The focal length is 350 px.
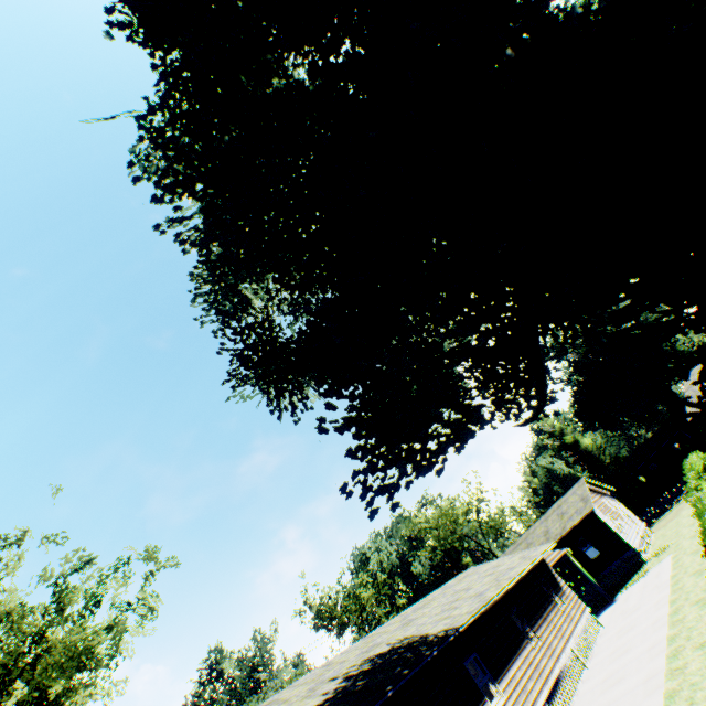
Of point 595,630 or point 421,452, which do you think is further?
point 595,630

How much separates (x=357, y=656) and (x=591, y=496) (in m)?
27.8

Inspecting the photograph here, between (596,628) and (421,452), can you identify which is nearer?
(421,452)

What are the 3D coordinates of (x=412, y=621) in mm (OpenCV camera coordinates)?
(2855, 12995, 17078)

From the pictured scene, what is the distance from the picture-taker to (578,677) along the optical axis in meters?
17.1

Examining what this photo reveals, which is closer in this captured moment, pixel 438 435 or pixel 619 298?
pixel 619 298

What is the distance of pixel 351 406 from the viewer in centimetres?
1160

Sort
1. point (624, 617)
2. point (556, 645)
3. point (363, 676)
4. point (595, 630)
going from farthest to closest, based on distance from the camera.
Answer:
point (595, 630) → point (624, 617) → point (556, 645) → point (363, 676)

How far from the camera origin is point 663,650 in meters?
13.0

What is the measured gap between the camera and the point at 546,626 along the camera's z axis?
1812 centimetres

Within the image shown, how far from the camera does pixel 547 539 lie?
101 ft

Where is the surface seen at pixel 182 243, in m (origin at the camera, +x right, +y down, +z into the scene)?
(-6.34, -4.08, 13.13)

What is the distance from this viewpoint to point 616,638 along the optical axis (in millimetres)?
17750

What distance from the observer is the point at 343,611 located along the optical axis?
5500 cm

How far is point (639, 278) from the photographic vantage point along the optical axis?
725 centimetres

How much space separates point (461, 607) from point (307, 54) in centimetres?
2146

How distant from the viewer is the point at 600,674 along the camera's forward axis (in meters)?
15.5

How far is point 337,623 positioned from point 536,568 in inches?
1826

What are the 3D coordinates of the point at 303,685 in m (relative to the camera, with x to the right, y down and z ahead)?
(-1.90, 12.90, 13.69)

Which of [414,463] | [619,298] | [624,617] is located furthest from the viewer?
[624,617]

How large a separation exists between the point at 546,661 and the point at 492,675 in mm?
4196

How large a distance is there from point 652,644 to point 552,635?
489 cm

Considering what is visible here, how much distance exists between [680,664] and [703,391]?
31.2 ft
